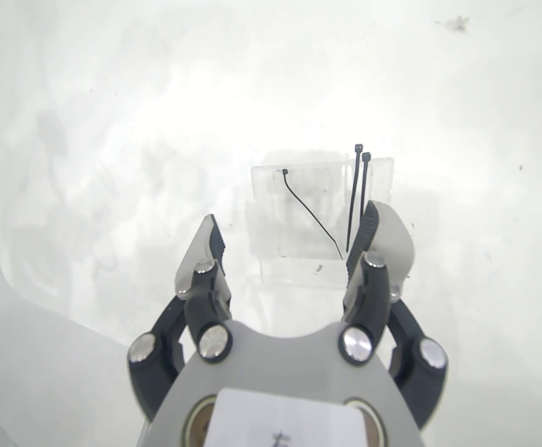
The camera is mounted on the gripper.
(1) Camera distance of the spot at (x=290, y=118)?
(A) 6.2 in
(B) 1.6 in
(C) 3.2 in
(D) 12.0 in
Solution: (A)
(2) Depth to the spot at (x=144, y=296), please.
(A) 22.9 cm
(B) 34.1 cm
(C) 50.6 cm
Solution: (A)
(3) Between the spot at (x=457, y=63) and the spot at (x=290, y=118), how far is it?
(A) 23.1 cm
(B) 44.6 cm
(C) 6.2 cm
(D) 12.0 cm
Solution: (D)
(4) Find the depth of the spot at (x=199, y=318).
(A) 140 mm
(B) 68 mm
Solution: (B)
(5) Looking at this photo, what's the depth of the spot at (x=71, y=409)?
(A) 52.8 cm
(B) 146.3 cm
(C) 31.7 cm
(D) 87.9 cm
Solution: (C)
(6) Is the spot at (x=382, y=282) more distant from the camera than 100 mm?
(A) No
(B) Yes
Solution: (A)
